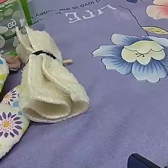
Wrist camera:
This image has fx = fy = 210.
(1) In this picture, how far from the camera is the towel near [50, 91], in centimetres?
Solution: 20.2 centimetres.
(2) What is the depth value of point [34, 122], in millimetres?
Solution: 223 millimetres.
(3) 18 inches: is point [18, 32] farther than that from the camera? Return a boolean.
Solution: False
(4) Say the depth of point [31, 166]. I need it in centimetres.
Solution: 17.9 centimetres.
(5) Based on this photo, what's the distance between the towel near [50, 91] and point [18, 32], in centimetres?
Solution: 13.7 centimetres.
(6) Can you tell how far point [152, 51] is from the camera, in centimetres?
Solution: 30.2 centimetres.
